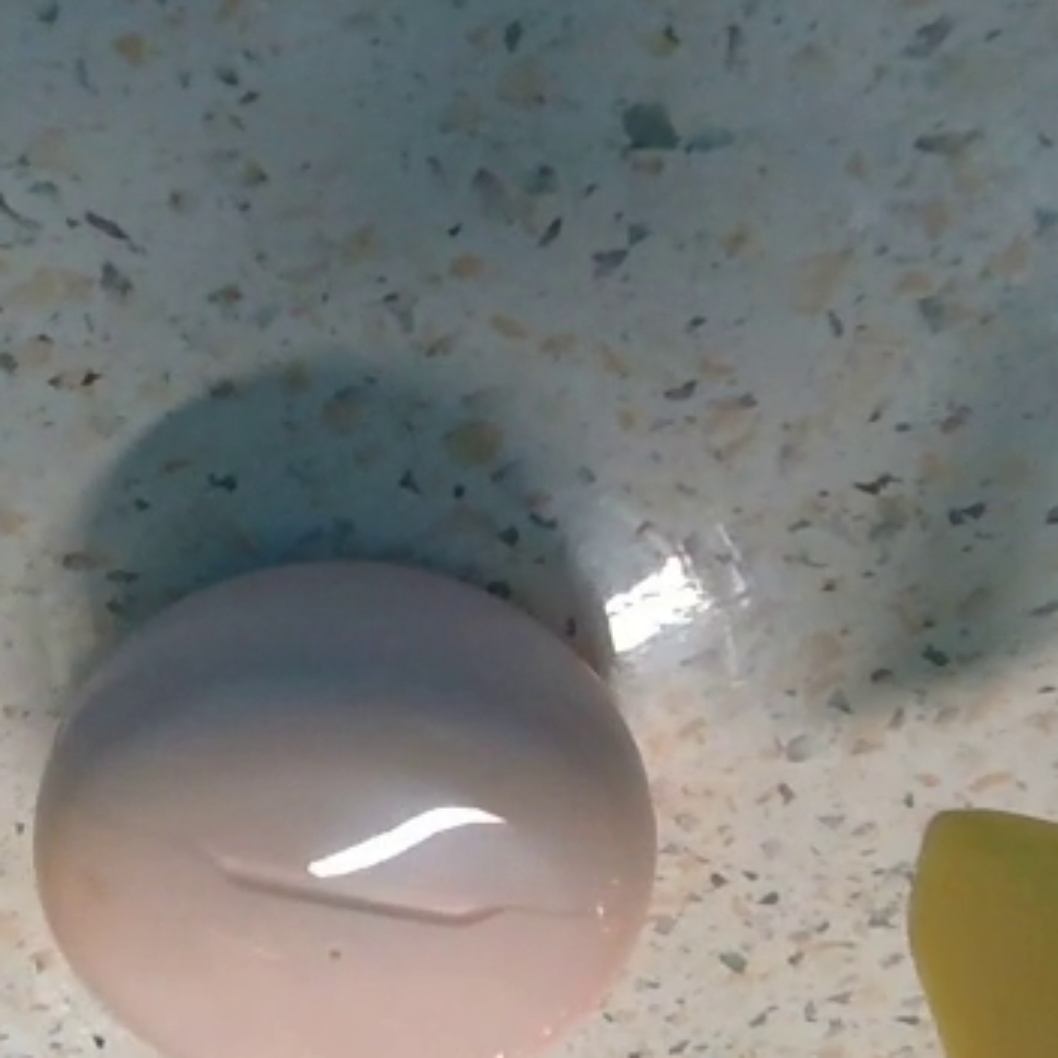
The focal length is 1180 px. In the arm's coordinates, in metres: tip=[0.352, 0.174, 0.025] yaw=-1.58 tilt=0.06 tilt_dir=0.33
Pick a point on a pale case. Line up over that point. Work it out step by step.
Pale case: at (351, 827)
Spot straight below the gripper: (428, 872)
Offset right in the image ≈ -0.005 m
Offset up in the image ≈ 0.009 m
Image right, in the arm's axes = (cos(yaw), sin(yaw)) = (cos(-1.58), sin(-1.58)) = (-0.009, -1.000)
Image up, in the arm's axes = (-sin(yaw), cos(yaw)) = (1.000, -0.009)
Move = offset right * image right + offset up * image up = -0.005 * (-0.009, -1.000) + 0.009 * (1.000, -0.009) = (0.009, 0.005) m
Goal = tip + move = (0.352, 0.174) + (0.009, 0.005) = (0.361, 0.179) m
Distance to move = sqrt(0.009^2 + 0.005^2) = 0.010 m
Lined up before moving (within 0.02 m)? 0.010 < 0.02, so yes
